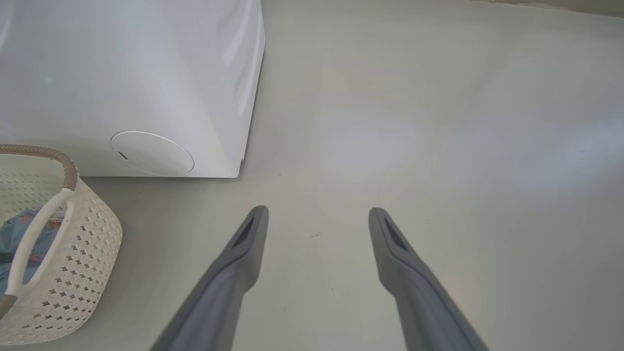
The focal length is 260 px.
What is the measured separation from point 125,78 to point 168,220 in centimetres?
22.2

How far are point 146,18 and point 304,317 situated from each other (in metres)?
0.351

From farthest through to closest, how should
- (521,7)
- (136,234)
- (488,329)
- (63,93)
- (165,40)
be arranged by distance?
(521,7) > (136,234) > (488,329) > (63,93) > (165,40)

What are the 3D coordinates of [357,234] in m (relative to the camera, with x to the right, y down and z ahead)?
(0.067, 0.087, 0.376)

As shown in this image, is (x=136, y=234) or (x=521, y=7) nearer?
(x=136, y=234)

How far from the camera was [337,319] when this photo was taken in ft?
1.042

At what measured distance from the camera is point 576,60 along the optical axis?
0.620 meters

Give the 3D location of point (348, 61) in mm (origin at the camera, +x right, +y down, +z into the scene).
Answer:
(86, -270, 596)

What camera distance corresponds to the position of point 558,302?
12.82 inches

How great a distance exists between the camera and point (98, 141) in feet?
1.059

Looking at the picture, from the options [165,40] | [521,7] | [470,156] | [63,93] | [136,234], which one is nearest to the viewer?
[165,40]

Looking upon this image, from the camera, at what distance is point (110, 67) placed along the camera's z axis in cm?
23.1

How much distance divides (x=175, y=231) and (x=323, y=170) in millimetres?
249

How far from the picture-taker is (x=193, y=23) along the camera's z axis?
0.226 meters

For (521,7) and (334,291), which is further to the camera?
(521,7)

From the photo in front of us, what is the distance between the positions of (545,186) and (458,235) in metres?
0.198

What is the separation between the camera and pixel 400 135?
478mm

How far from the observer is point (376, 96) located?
535 millimetres

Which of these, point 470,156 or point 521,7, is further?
point 521,7

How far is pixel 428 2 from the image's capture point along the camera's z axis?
76.3cm

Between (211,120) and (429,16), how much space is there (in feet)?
2.399

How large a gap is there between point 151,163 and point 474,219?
495mm

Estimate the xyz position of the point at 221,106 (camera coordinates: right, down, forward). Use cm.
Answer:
(-11.3, -8.7, 31.4)
